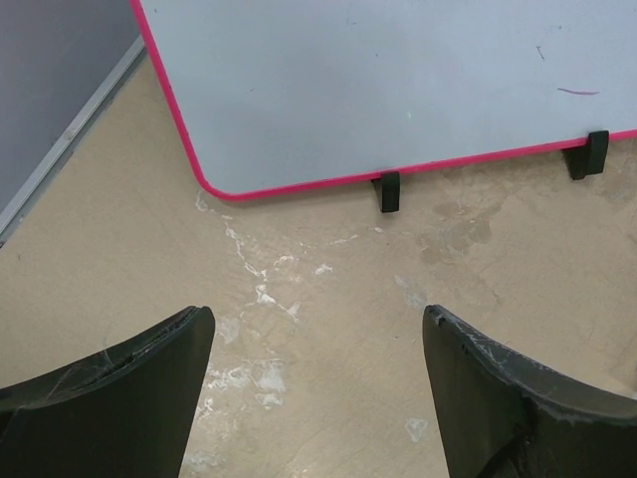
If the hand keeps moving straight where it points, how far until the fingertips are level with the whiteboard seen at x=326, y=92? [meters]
0.171
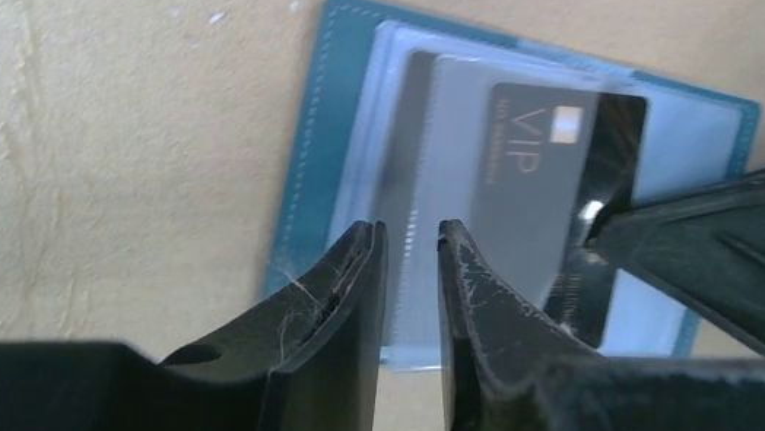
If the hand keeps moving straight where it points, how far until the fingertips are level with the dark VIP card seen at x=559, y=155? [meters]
0.041
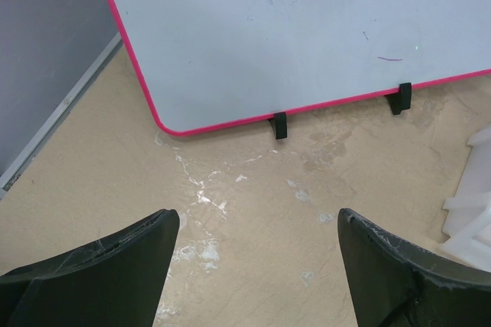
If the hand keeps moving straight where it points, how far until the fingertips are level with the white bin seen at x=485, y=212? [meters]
0.070
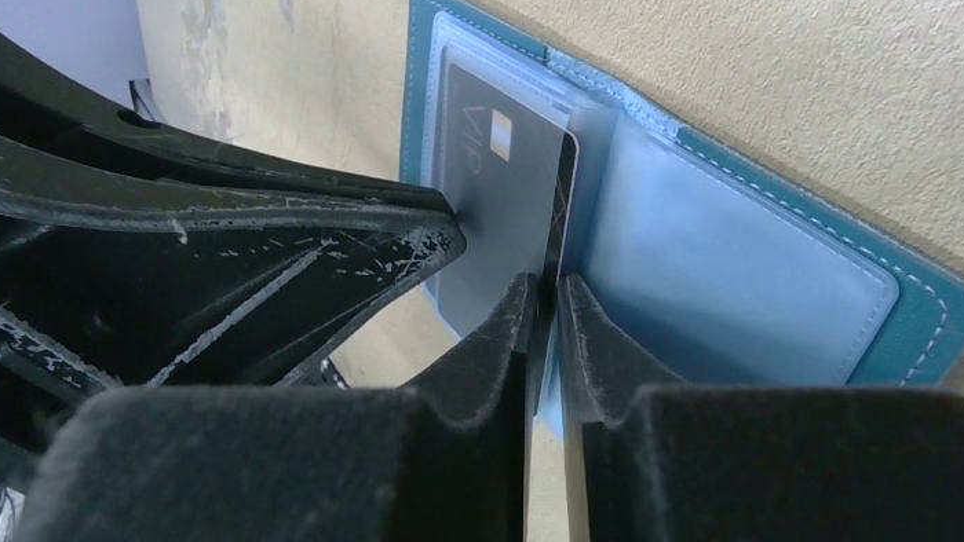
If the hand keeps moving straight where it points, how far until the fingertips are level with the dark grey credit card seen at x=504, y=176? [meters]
0.022
